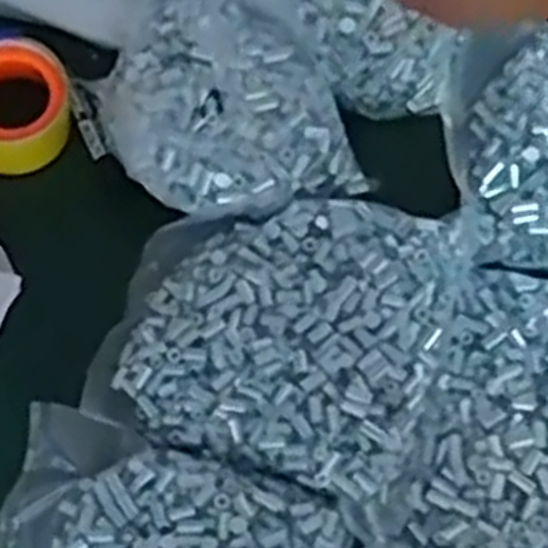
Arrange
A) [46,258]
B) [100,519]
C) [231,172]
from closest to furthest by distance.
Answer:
[100,519] → [231,172] → [46,258]

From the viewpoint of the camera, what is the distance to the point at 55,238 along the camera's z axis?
92.0cm

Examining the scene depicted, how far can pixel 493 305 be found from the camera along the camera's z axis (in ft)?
2.297

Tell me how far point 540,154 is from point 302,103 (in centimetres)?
16.5

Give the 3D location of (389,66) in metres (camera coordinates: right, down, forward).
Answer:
(0.075, -0.138, 0.721)

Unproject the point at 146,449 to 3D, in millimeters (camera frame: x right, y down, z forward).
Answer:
(-80, 110, 640)

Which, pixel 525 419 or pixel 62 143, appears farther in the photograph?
pixel 62 143

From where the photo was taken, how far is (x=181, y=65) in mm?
681

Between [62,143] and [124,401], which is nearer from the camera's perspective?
[124,401]

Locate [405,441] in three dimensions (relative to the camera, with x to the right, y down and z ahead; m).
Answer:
(0.081, 0.104, 0.649)

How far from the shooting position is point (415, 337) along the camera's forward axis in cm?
67.0

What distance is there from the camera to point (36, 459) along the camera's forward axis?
2.118ft

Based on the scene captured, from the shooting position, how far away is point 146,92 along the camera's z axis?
665mm

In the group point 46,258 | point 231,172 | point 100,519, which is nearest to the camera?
point 100,519

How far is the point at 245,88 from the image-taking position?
0.684m

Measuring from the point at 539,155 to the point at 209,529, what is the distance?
0.336m

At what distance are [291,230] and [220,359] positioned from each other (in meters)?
0.104

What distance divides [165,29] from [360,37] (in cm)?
13.1

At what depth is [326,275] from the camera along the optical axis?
682 mm

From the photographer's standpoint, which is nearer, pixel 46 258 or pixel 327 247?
pixel 327 247

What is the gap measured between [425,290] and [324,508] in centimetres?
15.7

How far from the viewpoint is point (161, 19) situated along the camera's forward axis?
69.7cm

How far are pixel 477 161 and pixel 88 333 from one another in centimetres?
38.9
